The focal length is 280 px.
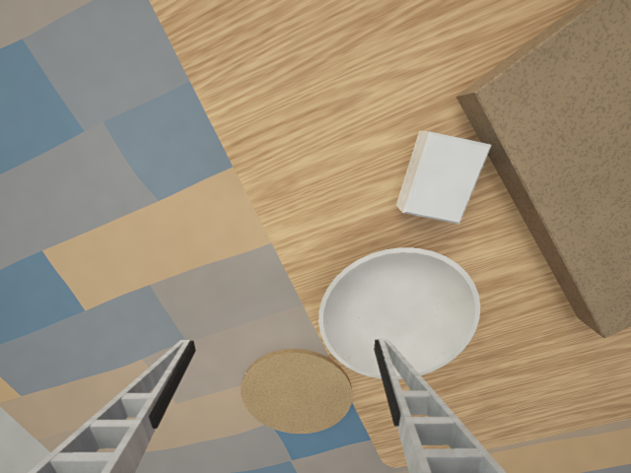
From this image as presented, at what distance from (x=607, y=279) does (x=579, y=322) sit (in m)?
0.056

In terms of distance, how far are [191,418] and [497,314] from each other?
269mm

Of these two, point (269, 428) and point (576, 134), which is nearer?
point (576, 134)

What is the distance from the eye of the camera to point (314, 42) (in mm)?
146

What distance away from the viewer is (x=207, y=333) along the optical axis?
218mm

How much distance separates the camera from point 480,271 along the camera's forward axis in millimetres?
191

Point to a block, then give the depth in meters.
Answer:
(441, 176), 0.150 meters

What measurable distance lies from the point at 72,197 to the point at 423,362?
10.17 inches

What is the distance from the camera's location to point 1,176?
178 mm

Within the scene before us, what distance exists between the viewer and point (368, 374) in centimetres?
19.9

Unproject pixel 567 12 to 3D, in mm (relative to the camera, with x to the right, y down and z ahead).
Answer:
(123, -109, 138)

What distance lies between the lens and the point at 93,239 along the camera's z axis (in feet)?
0.630

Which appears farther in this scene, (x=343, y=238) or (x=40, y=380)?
(x=40, y=380)

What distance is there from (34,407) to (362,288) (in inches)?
12.42

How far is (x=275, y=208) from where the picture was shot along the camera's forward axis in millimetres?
179

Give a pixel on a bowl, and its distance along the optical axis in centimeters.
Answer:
(399, 309), 19.9 centimeters

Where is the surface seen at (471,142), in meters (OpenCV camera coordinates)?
(0.079, -0.048, 0.144)

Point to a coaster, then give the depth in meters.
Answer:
(297, 391), 0.231 meters

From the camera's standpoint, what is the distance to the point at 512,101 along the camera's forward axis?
13.3 centimetres
